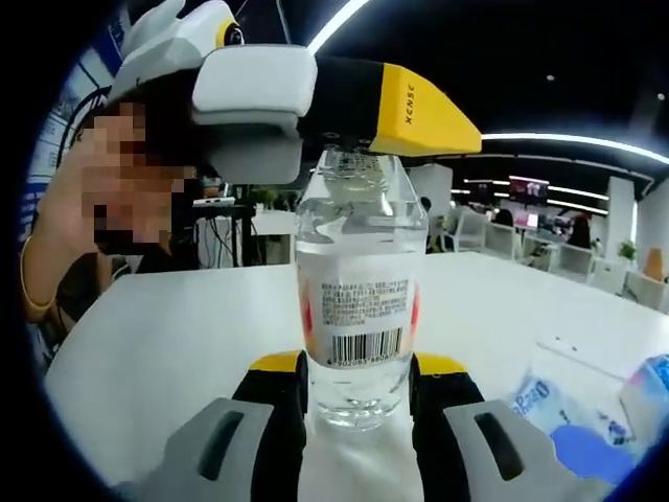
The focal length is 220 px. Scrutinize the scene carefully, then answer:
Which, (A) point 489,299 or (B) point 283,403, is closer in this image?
(B) point 283,403

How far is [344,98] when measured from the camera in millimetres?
50

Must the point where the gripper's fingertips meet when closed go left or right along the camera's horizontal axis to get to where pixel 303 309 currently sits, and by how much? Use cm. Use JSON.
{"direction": "left", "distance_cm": 3.1}

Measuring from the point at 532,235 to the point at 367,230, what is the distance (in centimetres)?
372.2

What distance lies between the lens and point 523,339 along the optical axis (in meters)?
0.221

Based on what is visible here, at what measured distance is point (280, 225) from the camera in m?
1.942

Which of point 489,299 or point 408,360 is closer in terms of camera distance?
point 408,360

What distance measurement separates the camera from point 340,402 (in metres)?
0.091

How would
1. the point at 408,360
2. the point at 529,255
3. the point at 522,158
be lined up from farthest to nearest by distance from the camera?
1. the point at 522,158
2. the point at 529,255
3. the point at 408,360

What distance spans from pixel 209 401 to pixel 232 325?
121 millimetres

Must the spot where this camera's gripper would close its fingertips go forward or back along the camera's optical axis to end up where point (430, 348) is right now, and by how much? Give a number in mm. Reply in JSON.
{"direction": "forward", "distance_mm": 92}

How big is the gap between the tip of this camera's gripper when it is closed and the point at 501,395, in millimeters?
137

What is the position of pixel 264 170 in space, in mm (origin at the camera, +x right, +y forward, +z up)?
(-31, 68, 29)

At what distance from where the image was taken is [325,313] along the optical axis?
0.076 metres

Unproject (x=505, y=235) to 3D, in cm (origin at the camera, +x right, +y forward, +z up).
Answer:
(169.5, 207.8, 21.4)

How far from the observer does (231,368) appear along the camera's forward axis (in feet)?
0.518

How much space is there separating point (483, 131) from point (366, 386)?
4866 millimetres

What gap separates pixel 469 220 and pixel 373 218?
2960 millimetres

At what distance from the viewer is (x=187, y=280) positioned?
33.1 centimetres

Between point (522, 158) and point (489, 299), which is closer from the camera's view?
point (489, 299)

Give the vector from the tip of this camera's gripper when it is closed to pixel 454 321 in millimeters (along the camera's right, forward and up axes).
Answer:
(130, 154, -39)

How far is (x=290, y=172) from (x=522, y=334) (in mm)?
339

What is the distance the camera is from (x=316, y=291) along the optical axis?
7.5cm

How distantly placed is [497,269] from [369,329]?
2.340 feet

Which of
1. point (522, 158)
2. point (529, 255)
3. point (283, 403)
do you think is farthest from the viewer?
point (522, 158)

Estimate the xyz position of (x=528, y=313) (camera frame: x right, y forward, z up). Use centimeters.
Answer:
(31.1, 29.7, -10.4)

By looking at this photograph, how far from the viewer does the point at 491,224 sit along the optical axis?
2.248 m
